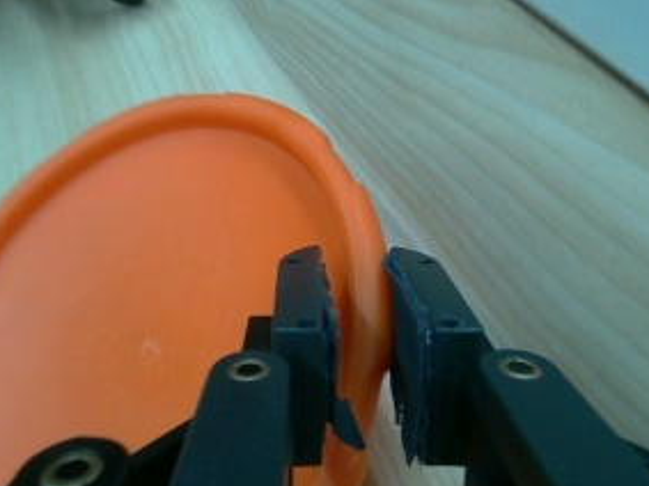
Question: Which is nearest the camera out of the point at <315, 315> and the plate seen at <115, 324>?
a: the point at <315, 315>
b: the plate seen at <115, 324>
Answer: a: the point at <315, 315>

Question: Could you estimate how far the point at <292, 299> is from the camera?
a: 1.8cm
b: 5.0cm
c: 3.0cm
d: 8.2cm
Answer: d: 8.2cm

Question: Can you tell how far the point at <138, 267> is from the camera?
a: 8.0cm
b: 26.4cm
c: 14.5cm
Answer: c: 14.5cm

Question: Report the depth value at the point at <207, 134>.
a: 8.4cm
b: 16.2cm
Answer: b: 16.2cm

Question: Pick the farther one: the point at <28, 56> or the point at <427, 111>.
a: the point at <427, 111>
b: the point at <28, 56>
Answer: b: the point at <28, 56>

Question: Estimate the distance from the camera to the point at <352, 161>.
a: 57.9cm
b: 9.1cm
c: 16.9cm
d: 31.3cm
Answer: c: 16.9cm

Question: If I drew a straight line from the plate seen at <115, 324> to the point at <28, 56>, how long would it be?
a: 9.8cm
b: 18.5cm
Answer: b: 18.5cm

